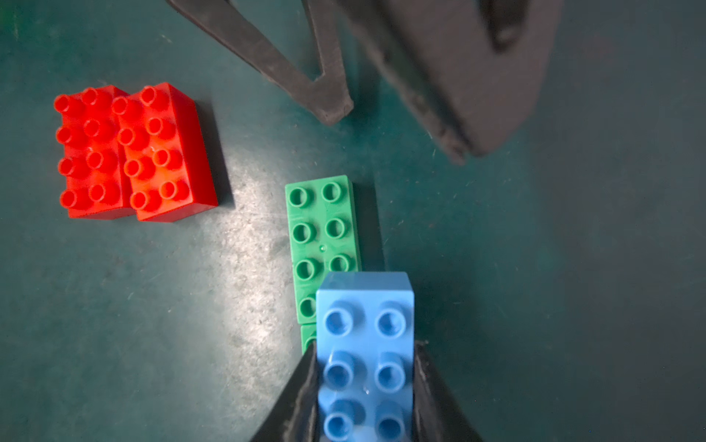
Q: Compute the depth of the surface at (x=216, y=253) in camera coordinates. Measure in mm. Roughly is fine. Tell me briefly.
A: Close to 150 mm.
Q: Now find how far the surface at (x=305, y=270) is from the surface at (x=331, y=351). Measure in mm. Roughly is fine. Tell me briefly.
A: About 51 mm apart.
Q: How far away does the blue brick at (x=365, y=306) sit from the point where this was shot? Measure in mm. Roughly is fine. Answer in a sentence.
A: The depth is 78 mm.
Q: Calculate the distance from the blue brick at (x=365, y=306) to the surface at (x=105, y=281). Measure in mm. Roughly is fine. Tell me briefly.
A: About 177 mm apart.
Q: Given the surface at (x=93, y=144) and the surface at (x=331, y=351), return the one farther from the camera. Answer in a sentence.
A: I'd go with the surface at (x=93, y=144).
